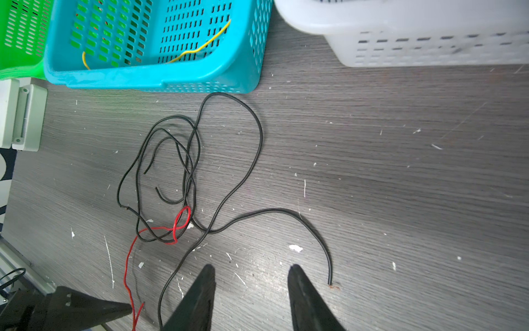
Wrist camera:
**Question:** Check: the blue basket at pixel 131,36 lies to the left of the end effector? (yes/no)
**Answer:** Yes.

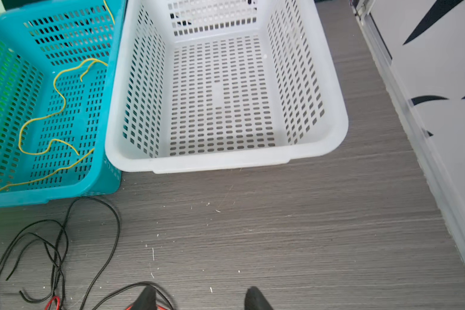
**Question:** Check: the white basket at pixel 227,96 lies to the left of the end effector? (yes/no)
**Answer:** No.

